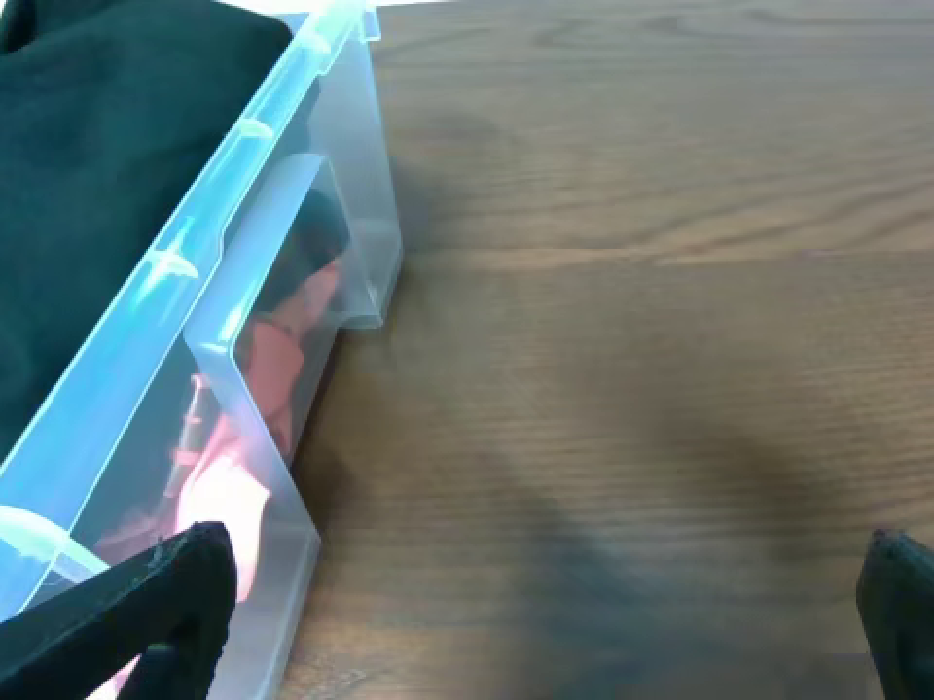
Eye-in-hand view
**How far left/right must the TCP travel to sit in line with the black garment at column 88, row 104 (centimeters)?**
Left by 13.1 centimeters.

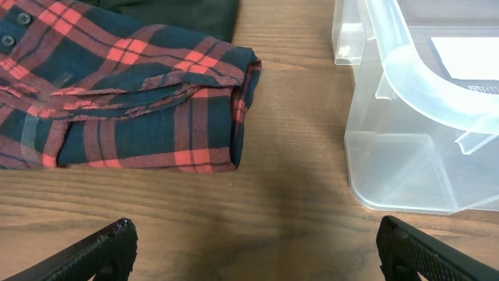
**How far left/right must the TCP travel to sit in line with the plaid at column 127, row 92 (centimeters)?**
Left by 10.6 centimeters.

